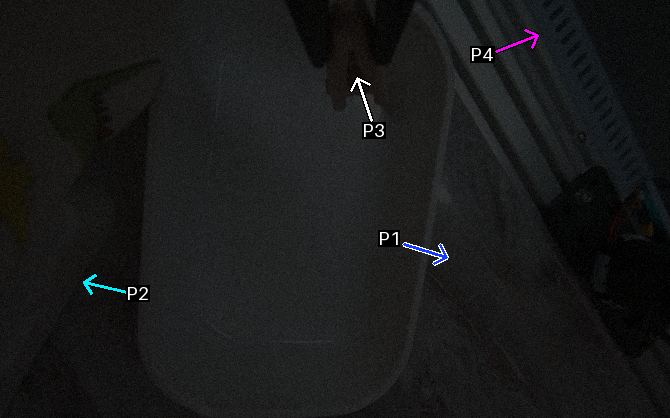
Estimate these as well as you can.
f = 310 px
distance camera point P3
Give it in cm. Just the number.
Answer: 10.0
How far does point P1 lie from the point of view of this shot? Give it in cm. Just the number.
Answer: 27.2
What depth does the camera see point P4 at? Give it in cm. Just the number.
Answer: 26.4
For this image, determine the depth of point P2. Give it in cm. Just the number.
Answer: 23.2
